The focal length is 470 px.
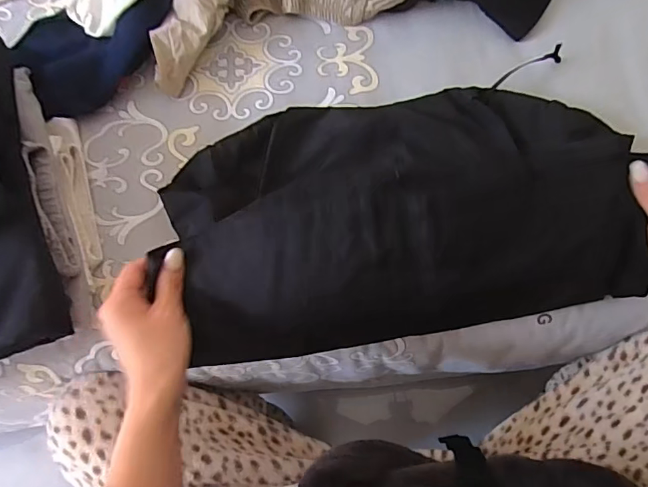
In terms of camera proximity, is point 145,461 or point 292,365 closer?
point 145,461

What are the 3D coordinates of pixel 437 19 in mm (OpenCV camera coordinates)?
(157, -295, 649)

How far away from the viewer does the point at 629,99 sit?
0.55 m

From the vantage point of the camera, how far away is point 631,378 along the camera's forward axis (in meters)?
0.47

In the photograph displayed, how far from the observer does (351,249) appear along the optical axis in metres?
0.39

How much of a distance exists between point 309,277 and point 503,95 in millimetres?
347

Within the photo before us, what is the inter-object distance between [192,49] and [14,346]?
389mm

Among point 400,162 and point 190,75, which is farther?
point 190,75

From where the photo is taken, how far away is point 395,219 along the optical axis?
0.38 meters

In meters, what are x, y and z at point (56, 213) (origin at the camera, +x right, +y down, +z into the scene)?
(-0.288, -0.028, 0.570)

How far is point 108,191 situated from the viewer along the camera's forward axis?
614mm

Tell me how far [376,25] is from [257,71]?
17.2 cm

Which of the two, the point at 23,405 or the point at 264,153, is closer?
the point at 264,153

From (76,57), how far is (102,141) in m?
0.12

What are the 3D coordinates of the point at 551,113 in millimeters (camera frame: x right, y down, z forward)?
(261, -145, 522)

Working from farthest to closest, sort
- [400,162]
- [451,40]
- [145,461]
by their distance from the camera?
[451,40], [400,162], [145,461]

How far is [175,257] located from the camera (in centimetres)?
44.0

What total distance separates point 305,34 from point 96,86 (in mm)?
274

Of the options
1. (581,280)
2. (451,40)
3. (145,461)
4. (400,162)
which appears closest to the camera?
(145,461)

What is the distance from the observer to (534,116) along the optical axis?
531 mm

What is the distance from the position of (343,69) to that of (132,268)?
375 mm

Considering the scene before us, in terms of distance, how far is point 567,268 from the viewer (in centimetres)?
42.2

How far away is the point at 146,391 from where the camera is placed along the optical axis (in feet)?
1.26
